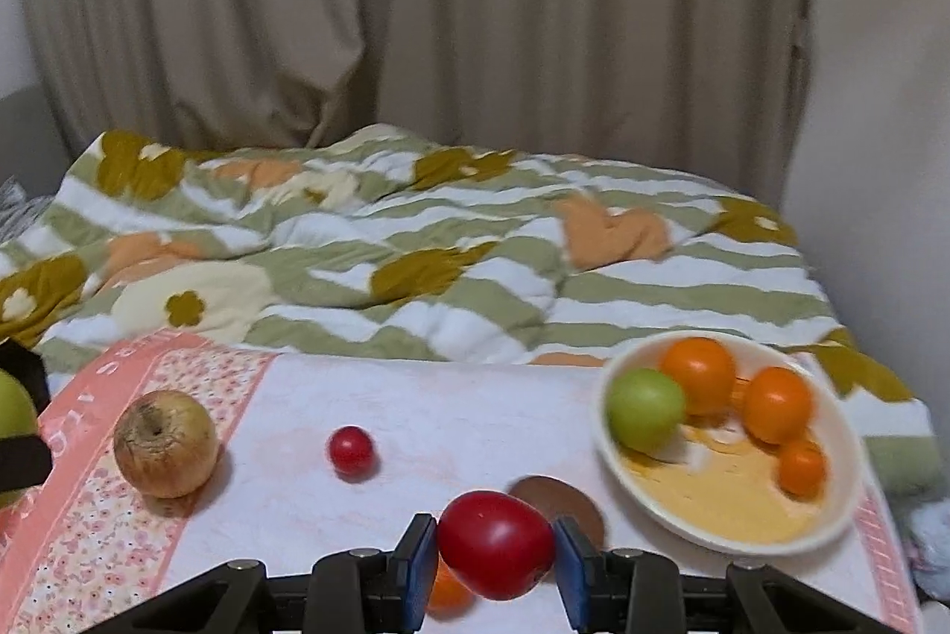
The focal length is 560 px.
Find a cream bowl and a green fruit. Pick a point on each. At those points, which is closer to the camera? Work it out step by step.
Cream bowl: at (834, 512), depth ≈ 30.4 cm
Green fruit: at (643, 409), depth ≈ 33.6 cm
Comparison: 30.4 < 33.6
Closer to the camera: cream bowl
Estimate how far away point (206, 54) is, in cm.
108.9
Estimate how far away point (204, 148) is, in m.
1.273
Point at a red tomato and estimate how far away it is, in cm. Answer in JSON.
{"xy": [495, 544], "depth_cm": 12.9}
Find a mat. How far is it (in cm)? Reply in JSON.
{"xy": [109, 534], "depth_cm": 30.2}
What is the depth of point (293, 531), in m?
0.318
